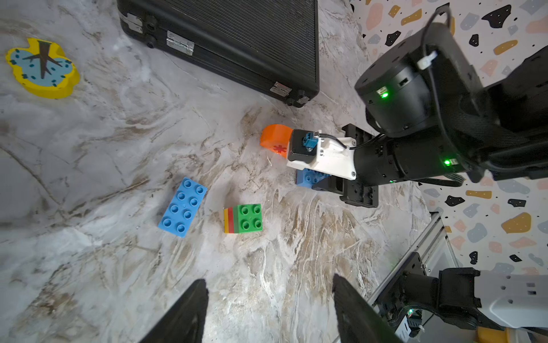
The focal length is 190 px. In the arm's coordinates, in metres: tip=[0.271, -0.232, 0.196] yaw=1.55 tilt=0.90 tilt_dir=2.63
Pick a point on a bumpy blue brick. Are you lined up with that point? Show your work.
Bumpy blue brick: at (309, 176)
Where the gripper would land if lowered vertically: (197, 258)
Error right in the image ≈ 0.168 m
Error up in the image ≈ 0.119 m
Image right, in the arm's axes = (cos(yaw), sin(yaw)) = (cos(1.55), sin(1.55)) = (0.021, 1.000)
Image up, in the arm's axes = (-sin(yaw), cos(yaw)) = (-1.000, 0.021)
Move = error right × image right + error up × image up = 0.168 × (0.021, 1.000) + 0.119 × (-1.000, 0.021) = (-0.115, 0.170) m
Target = tip + move = (0.271, -0.232) + (-0.115, 0.170) = (0.156, -0.062) m
Distance to move = √((-0.115)² + 0.170²) = 0.205 m
Lined up (within 0.02 m)? 0.205 ≥ 0.02, so no
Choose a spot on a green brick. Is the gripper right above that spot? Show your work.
Green brick: at (248, 213)
Where the gripper would land if lowered vertically: (197, 258)
Error right in the image ≈ 0.042 m
Error up in the image ≈ 0.049 m
Image right, in the arm's axes = (cos(yaw), sin(yaw)) = (cos(1.55), sin(1.55)) = (0.021, 1.000)
Image up, in the arm's axes = (-sin(yaw), cos(yaw)) = (-1.000, 0.021)
Move = error right × image right + error up × image up = 0.042 × (0.021, 1.000) + 0.049 × (-1.000, 0.021) = (-0.048, 0.043) m
Target = tip + move = (0.271, -0.232) + (-0.048, 0.043) = (0.223, -0.189) m
Distance to move = √((-0.048)² + 0.043²) = 0.064 m
Lined up (within 0.02 m)? 0.064 ≥ 0.02, so no
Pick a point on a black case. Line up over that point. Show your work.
Black case: at (252, 39)
Where the gripper would land if lowered vertically: (197, 258)
Error right in the image ≈ 0.034 m
Error up in the image ≈ 0.287 m
Image right, in the arm's axes = (cos(yaw), sin(yaw)) = (cos(1.55), sin(1.55)) = (0.021, 1.000)
Image up, in the arm's axes = (-sin(yaw), cos(yaw)) = (-1.000, 0.021)
Move = error right × image right + error up × image up = 0.034 × (0.021, 1.000) + 0.287 × (-1.000, 0.021) = (-0.286, 0.040) m
Target = tip + move = (0.271, -0.232) + (-0.286, 0.040) = (-0.015, -0.192) m
Distance to move = √((-0.286)² + 0.040²) = 0.289 m
Lined up before the move (within 0.02 m)? 0.289 ≥ 0.02, so no
